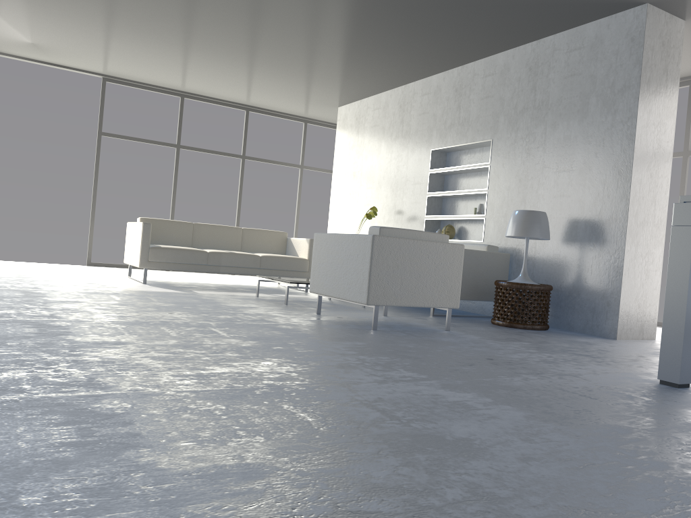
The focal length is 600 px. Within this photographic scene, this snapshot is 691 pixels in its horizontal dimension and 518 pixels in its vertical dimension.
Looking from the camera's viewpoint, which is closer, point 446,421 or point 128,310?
point 446,421

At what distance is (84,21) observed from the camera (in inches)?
230

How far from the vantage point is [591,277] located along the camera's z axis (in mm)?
4662

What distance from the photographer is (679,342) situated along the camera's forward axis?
104 inches

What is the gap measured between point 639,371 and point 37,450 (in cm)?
275

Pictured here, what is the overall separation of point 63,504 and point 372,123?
6974 millimetres

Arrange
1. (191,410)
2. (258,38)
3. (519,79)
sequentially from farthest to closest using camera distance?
(258,38) > (519,79) > (191,410)

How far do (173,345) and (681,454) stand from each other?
193cm

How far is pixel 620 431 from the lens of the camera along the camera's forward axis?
181 cm

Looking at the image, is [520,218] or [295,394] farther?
[520,218]

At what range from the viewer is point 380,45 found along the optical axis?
19.0 ft

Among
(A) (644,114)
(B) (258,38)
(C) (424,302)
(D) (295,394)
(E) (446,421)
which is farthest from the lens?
(B) (258,38)

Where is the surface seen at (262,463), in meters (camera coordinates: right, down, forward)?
(-0.18, 0.44, 1.28)

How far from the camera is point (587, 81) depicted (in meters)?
4.82

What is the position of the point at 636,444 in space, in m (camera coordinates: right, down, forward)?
(0.81, 0.52, 1.68)

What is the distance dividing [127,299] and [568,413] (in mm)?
3263

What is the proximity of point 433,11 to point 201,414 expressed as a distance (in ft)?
13.9

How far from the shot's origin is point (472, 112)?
5983 millimetres

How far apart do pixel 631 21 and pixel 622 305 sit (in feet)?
7.05

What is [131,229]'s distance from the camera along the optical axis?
6.13 m

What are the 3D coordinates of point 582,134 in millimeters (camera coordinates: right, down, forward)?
(1910, -1005, 4833)

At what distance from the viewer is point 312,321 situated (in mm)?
3920

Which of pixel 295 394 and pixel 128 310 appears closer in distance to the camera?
pixel 295 394
